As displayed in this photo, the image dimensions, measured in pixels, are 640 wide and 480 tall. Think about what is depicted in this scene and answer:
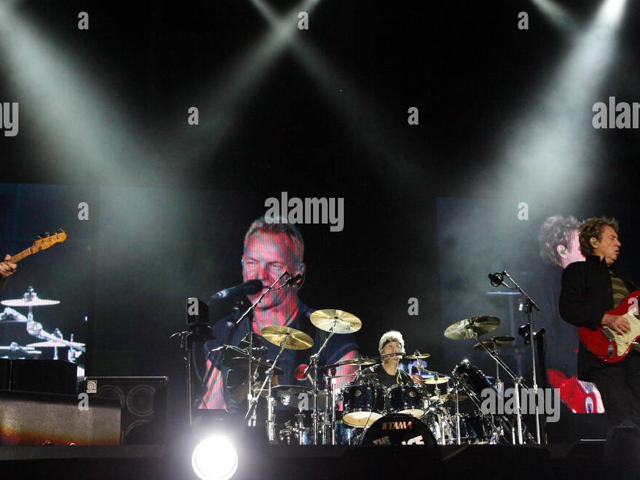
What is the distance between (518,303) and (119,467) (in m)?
5.13

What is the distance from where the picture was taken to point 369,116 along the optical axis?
27.8ft

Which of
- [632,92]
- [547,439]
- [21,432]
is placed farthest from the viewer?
[632,92]

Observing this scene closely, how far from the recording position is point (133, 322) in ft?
24.7

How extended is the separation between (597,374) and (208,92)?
5325 millimetres

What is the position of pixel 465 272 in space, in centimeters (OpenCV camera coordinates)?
(143, 32, 802)

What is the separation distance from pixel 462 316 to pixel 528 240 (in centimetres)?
107

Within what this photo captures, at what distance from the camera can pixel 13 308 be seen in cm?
732

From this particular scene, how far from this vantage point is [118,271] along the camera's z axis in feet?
25.0

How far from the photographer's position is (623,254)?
8255 mm

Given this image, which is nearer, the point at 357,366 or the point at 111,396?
the point at 111,396

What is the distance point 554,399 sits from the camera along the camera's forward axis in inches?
269

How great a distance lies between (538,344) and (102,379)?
3.10m

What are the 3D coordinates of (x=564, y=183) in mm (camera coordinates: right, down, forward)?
(2523, -583, 8462)

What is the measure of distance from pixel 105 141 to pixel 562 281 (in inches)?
203

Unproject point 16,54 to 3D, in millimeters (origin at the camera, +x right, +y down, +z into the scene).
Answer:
(-3065, -1873, 8168)

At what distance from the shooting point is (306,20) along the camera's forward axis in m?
8.63

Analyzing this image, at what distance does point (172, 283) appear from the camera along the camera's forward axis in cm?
767

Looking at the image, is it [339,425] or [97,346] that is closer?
[339,425]

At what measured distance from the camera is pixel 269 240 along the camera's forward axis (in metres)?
7.95

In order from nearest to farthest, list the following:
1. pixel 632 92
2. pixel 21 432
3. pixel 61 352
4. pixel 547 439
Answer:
pixel 21 432
pixel 547 439
pixel 61 352
pixel 632 92

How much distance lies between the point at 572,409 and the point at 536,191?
223 cm
